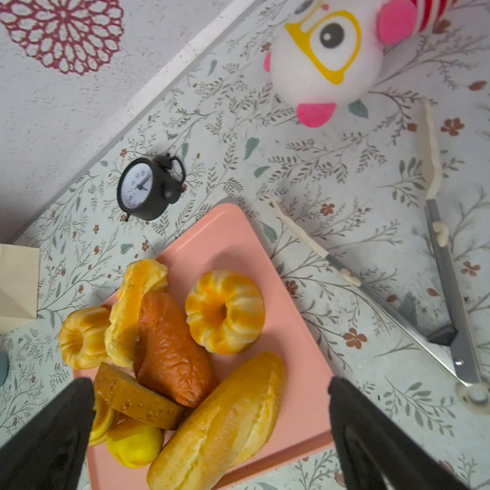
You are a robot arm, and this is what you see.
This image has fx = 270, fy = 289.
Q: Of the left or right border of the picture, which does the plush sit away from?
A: left
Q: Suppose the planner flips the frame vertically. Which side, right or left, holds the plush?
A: right
